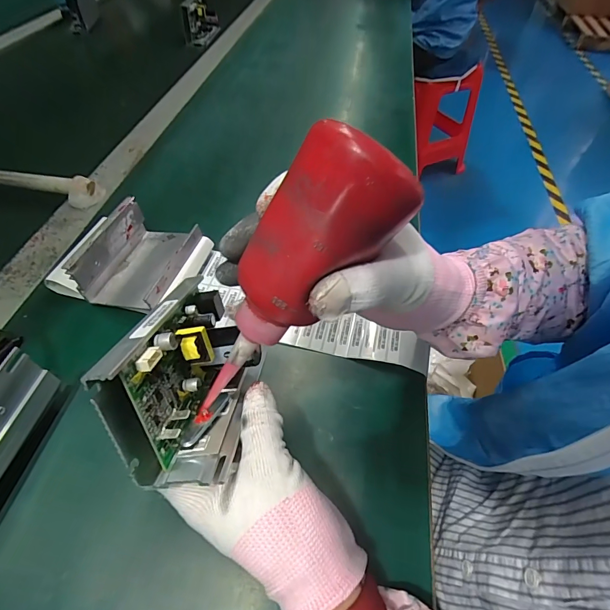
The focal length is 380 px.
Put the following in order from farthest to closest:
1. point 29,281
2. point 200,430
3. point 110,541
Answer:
point 29,281 > point 110,541 > point 200,430

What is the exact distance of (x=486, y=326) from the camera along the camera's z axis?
26.6 centimetres

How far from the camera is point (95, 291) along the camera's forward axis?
38.3cm

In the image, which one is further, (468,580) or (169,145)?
(169,145)

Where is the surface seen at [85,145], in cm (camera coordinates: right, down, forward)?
(-62.8, -45.5, 108.2)

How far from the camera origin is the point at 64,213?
47.1 cm

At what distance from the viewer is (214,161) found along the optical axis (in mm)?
566

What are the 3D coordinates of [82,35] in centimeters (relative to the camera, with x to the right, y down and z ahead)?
(-53.4, -64.7, 90.9)

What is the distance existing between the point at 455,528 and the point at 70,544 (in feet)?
1.017

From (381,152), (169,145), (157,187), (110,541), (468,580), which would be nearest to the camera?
(381,152)

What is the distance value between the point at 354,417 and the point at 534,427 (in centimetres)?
13.3

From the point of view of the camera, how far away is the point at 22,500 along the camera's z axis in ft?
0.900

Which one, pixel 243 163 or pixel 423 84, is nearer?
pixel 243 163

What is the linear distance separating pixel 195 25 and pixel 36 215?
0.677m

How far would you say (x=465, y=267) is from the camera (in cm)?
25.8

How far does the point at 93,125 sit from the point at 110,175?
2.272 ft

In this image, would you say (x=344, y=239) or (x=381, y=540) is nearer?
(x=344, y=239)

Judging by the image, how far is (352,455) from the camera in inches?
11.72

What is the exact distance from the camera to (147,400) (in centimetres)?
20.1

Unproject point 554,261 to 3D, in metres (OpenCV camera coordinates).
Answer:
(0.192, -0.033, 0.292)

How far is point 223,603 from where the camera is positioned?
23.9 cm

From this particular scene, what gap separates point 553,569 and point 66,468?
1.115 feet

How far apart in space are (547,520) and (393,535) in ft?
0.343
